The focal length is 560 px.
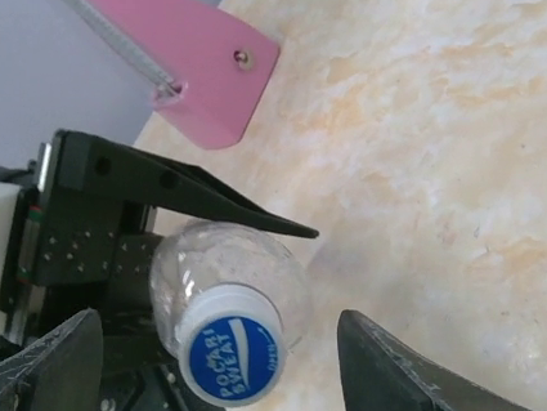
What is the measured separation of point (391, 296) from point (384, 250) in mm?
31

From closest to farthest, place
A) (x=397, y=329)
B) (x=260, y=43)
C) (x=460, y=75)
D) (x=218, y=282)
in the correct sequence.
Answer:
(x=218, y=282) < (x=397, y=329) < (x=460, y=75) < (x=260, y=43)

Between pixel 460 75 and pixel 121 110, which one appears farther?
pixel 121 110

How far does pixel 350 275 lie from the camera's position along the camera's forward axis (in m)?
0.335

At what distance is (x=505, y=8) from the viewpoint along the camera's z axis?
13.61 inches

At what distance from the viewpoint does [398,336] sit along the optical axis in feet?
0.953

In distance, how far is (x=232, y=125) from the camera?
50.5 centimetres

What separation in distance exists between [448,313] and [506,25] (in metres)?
0.176

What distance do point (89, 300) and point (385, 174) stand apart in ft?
0.651

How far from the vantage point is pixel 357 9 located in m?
0.467

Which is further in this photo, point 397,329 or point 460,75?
point 460,75

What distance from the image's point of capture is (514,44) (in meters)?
0.327

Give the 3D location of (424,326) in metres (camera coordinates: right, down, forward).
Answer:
(0.075, 0.061, 0.282)

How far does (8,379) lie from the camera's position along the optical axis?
0.294ft

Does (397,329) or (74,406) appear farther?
(397,329)

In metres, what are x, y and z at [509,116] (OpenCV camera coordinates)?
(0.124, -0.046, 0.306)

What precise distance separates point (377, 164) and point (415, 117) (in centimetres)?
3.6

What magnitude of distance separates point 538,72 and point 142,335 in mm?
243

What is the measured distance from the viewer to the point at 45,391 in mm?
95

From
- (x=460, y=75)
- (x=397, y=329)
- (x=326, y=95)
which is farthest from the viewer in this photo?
(x=326, y=95)

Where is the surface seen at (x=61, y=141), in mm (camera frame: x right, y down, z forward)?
(-79, -24, 203)

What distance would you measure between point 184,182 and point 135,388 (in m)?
0.262

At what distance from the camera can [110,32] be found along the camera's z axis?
0.467 m
